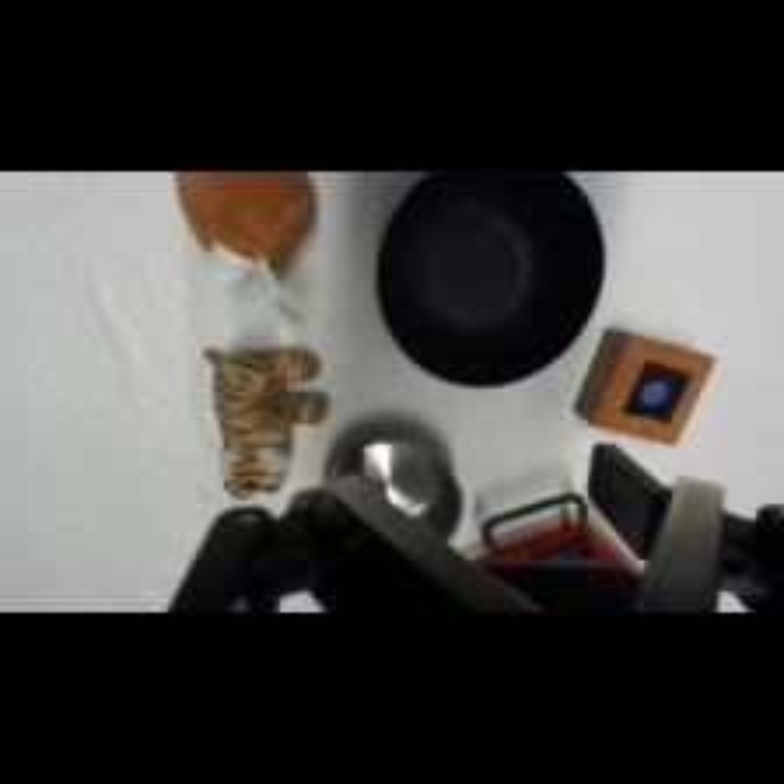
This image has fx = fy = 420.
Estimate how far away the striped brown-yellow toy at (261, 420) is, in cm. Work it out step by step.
Actual size ≈ 9.4 cm
Opposite edges: (220, 426), (327, 412)
Size in pixels = √((327 - 220)² + (426 - 412)²) = 108 px
Distance = focal length × actual size / size in pixels = 420 × 9.4 / 108 = 36.6 cm
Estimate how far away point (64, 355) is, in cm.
38.3
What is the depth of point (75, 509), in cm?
42.8
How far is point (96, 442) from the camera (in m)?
0.409
